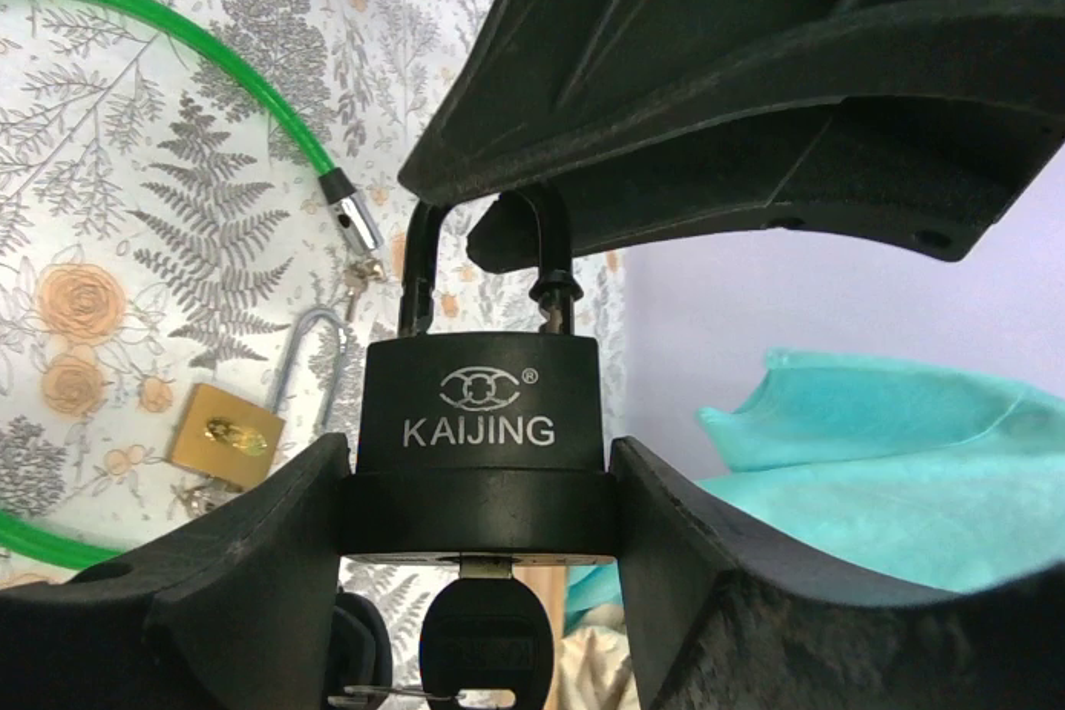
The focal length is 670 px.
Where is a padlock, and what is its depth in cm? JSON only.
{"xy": [480, 480], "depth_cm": 12.9}
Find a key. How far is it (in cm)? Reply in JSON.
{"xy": [484, 635], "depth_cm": 12.8}
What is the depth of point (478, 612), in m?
0.130
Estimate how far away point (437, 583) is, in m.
0.500
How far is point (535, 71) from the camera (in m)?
0.133
